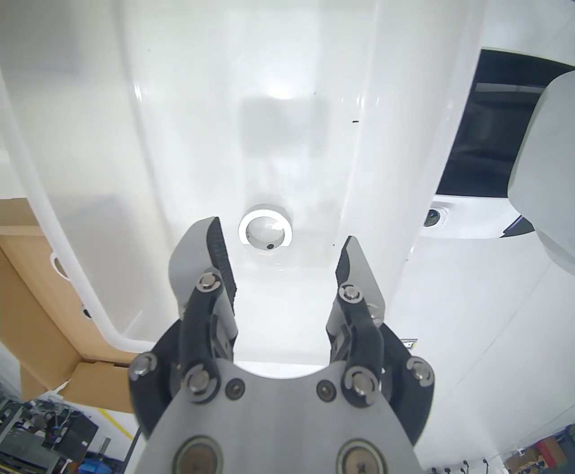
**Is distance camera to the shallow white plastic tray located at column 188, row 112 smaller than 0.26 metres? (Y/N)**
Y

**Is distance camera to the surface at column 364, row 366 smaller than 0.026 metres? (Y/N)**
N

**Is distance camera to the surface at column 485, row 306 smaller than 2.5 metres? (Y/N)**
Y

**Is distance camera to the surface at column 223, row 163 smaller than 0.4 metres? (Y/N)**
Y

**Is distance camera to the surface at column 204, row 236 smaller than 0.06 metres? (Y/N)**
N

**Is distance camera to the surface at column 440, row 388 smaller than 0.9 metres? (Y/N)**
N

